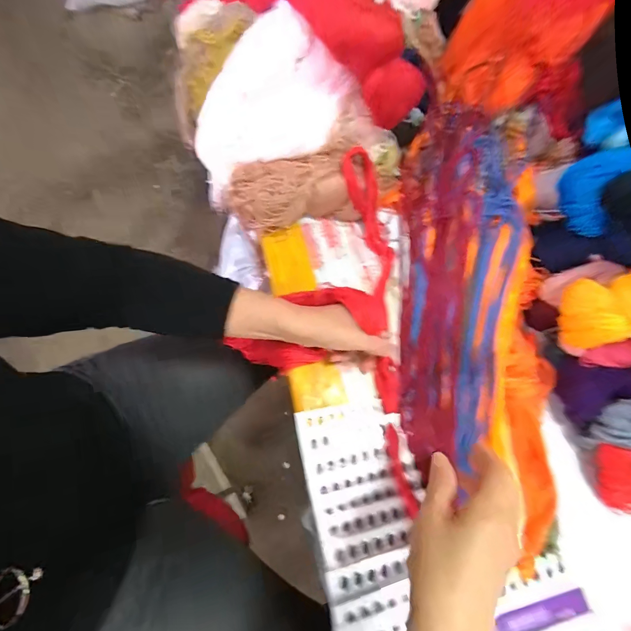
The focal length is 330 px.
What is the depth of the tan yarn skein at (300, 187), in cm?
47.9
